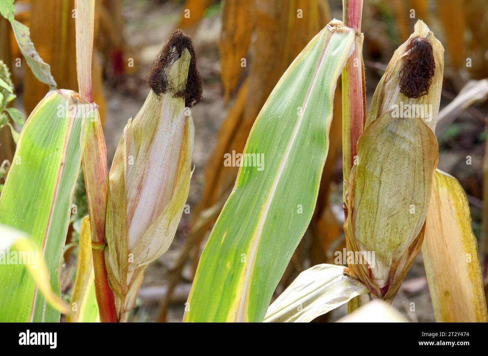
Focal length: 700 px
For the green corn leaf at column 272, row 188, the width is 2.9 inches.
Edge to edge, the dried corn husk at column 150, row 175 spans 2.7 inches.
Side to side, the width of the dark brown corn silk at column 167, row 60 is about 1.7 inches.
